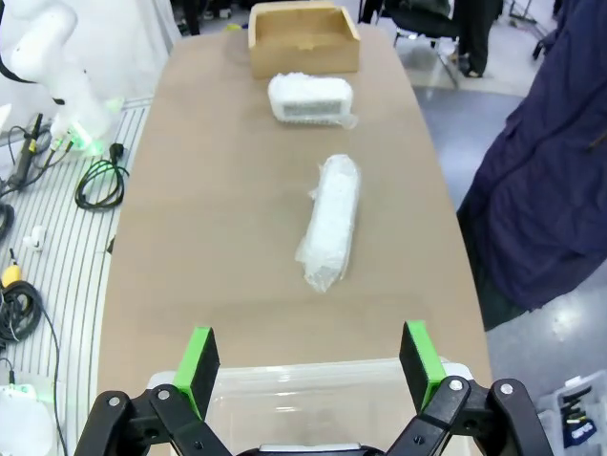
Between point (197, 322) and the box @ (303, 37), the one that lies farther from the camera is the box @ (303, 37).
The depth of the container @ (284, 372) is 450 mm.
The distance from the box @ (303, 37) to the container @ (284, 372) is 797 mm.
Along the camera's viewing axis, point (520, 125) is 493 mm out.
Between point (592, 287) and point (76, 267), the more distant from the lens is point (592, 287).
